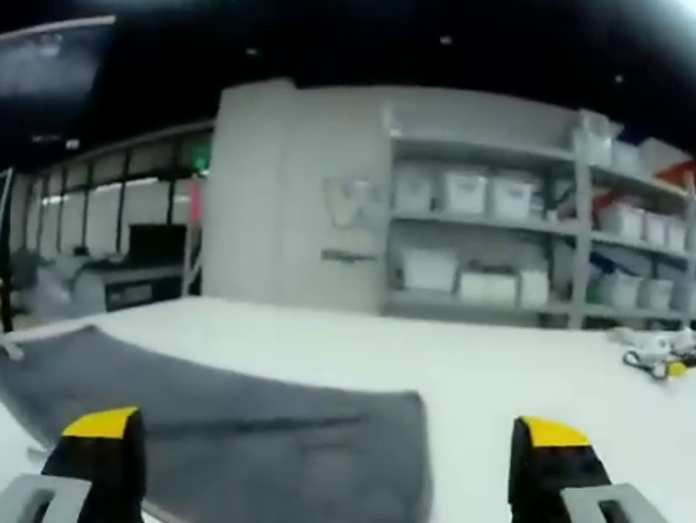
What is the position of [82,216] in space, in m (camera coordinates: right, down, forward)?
(-4.063, -0.758, 3.651)

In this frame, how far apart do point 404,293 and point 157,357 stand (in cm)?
182.9

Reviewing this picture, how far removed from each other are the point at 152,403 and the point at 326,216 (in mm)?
2516

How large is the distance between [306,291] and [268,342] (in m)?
2.121

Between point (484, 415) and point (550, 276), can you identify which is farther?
point (550, 276)

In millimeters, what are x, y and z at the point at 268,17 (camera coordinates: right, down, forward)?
(-567, -1934, 1924)

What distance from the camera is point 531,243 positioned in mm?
2481

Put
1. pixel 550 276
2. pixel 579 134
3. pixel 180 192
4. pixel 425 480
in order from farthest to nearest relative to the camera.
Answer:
pixel 180 192
pixel 550 276
pixel 579 134
pixel 425 480

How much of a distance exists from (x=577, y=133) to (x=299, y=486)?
2.608 m

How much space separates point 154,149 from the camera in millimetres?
3501

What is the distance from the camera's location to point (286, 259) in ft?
9.237

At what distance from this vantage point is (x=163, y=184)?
349.7cm

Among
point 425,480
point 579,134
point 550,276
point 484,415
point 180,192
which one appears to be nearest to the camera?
point 425,480

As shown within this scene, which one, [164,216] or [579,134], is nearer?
[579,134]

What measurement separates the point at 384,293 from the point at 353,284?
63.6 cm

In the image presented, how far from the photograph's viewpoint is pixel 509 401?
1.413 ft

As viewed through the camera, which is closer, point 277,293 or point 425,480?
point 425,480

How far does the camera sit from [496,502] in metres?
0.210

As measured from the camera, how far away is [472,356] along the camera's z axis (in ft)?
2.196

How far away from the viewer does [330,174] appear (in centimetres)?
277.2

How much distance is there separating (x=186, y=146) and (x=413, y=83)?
276.0 cm

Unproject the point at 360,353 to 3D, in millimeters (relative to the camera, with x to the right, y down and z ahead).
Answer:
(29, 197, 670)

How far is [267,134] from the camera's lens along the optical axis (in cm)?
270.9
